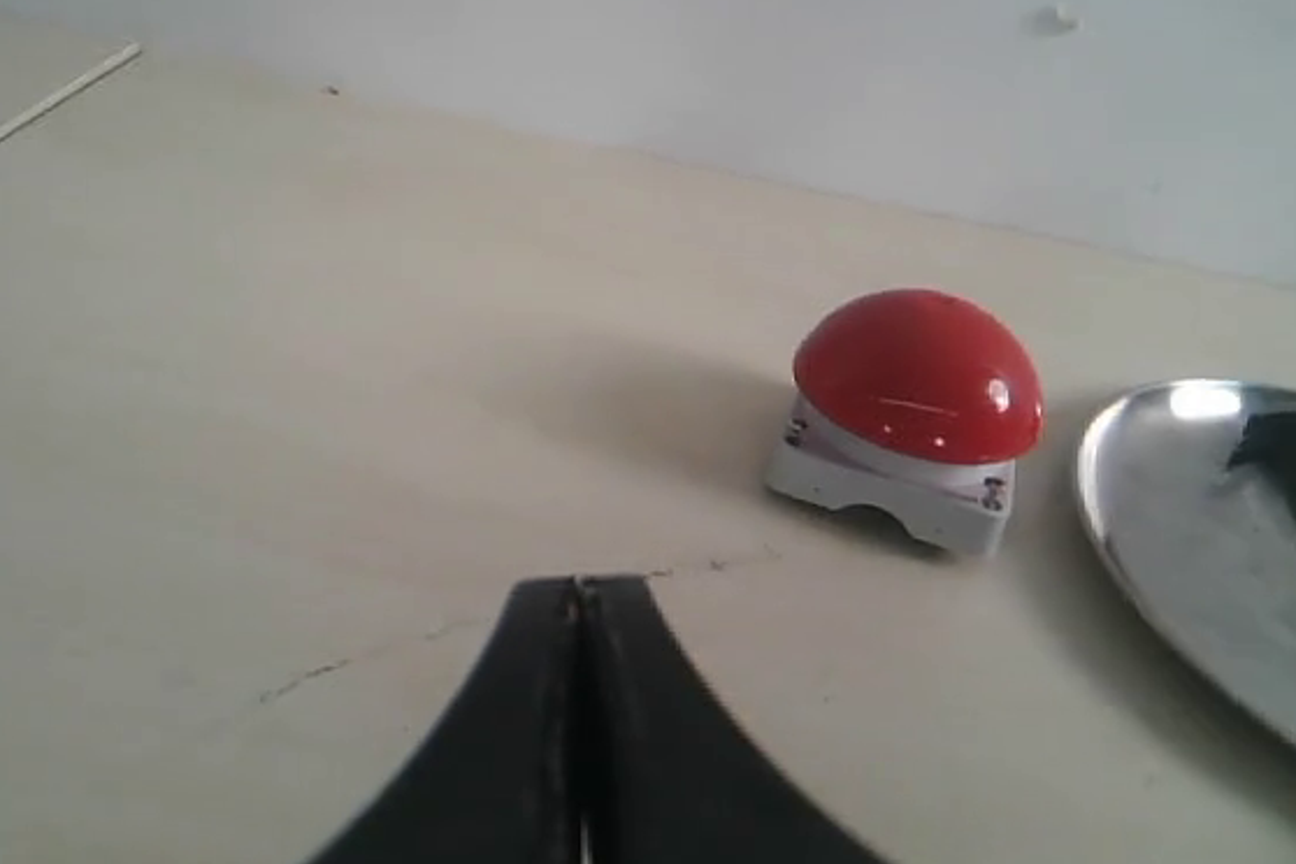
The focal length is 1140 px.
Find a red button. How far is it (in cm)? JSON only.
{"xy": [918, 375], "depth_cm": 40.6}
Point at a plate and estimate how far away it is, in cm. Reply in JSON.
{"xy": [1197, 526], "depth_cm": 45.4}
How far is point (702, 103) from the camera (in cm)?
67.2
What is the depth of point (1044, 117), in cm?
64.1
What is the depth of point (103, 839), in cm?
28.6
